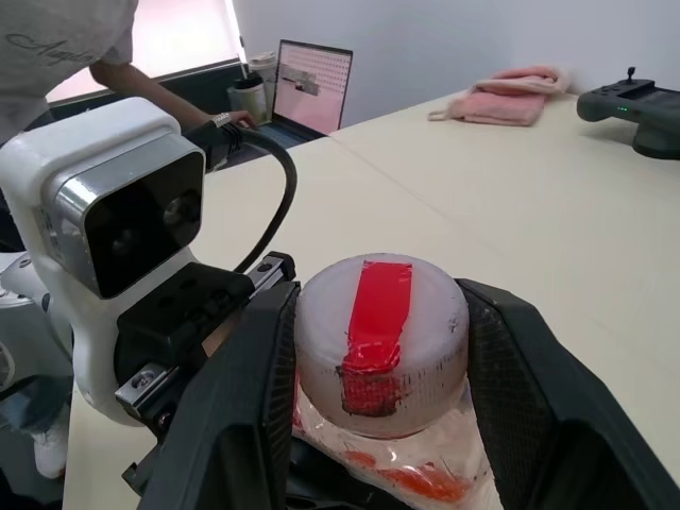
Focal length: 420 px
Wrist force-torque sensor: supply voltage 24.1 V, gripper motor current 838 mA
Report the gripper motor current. 838 mA
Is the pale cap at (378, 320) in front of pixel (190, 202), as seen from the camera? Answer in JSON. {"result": true}
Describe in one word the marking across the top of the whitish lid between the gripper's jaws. Stripe
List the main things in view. Gripper, capped object, camera, laptop, cloth, controller, table, person
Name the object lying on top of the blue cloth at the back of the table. The cloth is pink, with nothing on it.
